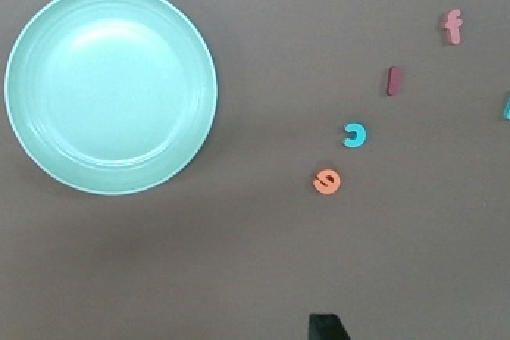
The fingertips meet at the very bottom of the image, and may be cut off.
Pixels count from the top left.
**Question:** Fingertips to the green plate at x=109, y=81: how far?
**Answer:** 15.7 inches in a straight line.

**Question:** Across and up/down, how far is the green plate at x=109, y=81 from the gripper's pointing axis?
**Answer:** Go 2.2 inches to the left and 2.2 inches up.

